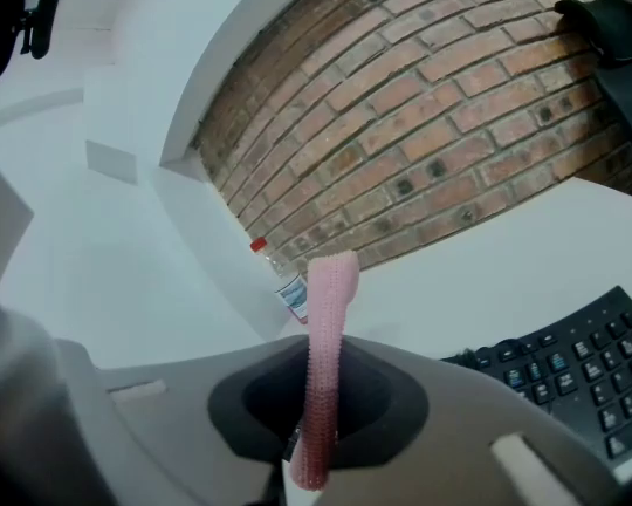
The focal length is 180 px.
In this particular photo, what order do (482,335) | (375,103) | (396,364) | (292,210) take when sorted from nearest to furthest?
(396,364) < (482,335) < (375,103) < (292,210)

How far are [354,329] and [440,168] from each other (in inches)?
14.19

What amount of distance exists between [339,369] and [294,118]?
488 mm

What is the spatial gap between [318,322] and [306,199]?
1.358 feet

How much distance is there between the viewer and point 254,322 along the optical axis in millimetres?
548

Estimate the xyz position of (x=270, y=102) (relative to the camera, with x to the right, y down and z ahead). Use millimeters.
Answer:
(-121, -388, 370)

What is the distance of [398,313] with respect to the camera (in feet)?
0.862

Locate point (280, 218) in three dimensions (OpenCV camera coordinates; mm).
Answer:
(-109, -105, 527)

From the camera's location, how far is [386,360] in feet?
0.214

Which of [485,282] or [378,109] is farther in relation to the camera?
[378,109]

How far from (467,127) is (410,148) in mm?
126

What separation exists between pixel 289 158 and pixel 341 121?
0.528 feet

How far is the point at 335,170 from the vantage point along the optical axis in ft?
1.281

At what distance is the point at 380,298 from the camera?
32.8 centimetres

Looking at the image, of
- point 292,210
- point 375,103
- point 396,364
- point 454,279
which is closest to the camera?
point 396,364

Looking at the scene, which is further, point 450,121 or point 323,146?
point 323,146

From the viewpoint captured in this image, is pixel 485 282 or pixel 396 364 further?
pixel 485 282

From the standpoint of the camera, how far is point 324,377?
80 millimetres

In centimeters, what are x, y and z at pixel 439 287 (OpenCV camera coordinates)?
(19.8, 5.7, 24.6)

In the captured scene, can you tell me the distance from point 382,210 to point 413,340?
0.284 meters

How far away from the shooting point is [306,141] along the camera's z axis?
386mm

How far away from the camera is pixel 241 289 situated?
0.559m

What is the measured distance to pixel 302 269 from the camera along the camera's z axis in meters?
0.585
